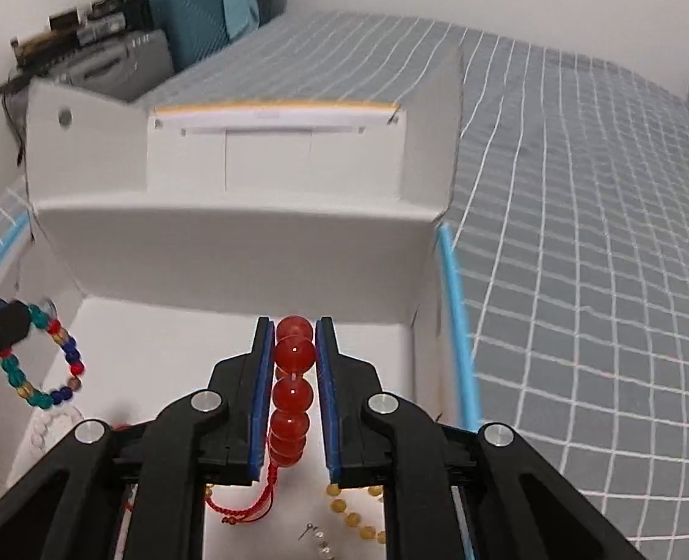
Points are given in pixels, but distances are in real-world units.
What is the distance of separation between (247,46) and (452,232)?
85.4 cm

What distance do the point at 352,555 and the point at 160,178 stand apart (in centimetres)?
47.3

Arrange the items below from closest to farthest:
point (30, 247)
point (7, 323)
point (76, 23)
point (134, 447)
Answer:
point (134, 447), point (7, 323), point (30, 247), point (76, 23)

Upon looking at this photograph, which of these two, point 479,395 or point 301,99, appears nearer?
point 479,395

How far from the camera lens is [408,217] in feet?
0.76

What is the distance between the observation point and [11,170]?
684 mm

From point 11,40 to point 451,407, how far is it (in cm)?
108.9

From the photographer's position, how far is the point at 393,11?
95.9 cm

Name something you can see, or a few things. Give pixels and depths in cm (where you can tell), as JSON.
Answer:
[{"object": "red bead bracelet", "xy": [291, 389]}, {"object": "grey checked sheet", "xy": [594, 267], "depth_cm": 37.0}]

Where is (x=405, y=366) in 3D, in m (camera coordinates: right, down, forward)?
(0.049, 0.069, 0.293)

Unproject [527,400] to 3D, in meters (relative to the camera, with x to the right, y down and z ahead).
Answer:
(0.149, 0.099, 0.268)

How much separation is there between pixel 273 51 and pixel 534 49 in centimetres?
74.6

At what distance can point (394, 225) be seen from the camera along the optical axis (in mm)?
235

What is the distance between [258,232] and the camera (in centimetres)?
24.6

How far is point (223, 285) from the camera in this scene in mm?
290

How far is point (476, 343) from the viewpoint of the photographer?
306 millimetres

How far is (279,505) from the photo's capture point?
21.9cm

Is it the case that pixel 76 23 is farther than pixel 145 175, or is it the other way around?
pixel 76 23
